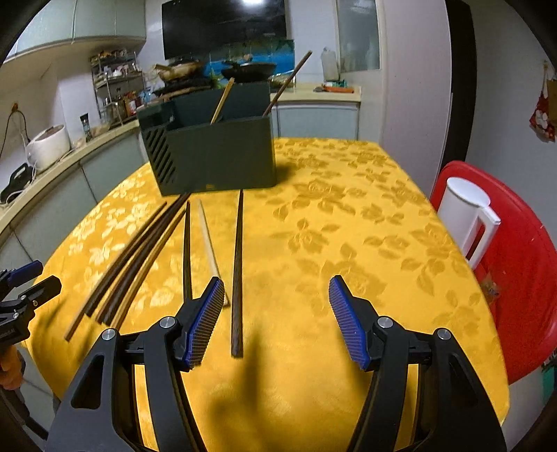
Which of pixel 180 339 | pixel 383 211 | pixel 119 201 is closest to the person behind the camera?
pixel 180 339

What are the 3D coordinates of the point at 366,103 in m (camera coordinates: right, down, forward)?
(0.382, -0.530, 0.735)

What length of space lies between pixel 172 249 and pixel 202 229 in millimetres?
46

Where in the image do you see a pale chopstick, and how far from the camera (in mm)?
[209,243], 237 mm

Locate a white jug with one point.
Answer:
[467,216]

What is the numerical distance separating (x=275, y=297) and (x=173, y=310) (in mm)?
95

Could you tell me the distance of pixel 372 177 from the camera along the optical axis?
1.138 feet

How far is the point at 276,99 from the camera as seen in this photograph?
277 mm

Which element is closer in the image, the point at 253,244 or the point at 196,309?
the point at 196,309

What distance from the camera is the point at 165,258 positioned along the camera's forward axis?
22.5 cm

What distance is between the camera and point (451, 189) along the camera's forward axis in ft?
1.200

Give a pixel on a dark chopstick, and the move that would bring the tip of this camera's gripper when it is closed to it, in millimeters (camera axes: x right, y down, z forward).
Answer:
(237, 275), offset (-38, 8, 71)

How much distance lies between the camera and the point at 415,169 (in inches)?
28.53

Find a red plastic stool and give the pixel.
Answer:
(515, 264)

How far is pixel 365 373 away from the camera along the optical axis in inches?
4.68

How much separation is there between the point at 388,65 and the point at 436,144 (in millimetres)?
369

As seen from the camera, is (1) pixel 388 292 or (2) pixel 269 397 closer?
(2) pixel 269 397

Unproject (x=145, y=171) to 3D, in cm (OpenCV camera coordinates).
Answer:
(-33.9, -14.7, 47.0)

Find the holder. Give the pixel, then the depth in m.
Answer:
(216, 153), 0.295 m

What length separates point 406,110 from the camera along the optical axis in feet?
1.918

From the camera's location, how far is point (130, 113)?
1066mm

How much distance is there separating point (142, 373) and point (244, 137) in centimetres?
30.1
